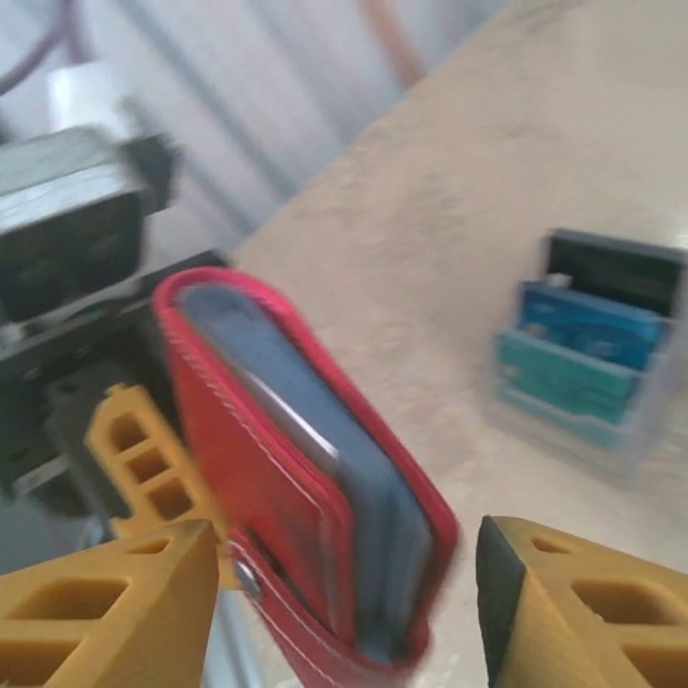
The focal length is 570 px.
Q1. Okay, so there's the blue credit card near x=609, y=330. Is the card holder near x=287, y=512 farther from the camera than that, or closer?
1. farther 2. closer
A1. 2.

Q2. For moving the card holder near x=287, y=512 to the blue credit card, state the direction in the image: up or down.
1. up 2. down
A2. 1.

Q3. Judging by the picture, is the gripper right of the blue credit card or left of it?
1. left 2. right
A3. 1.

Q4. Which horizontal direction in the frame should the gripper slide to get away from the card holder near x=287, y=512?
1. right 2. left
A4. 1.

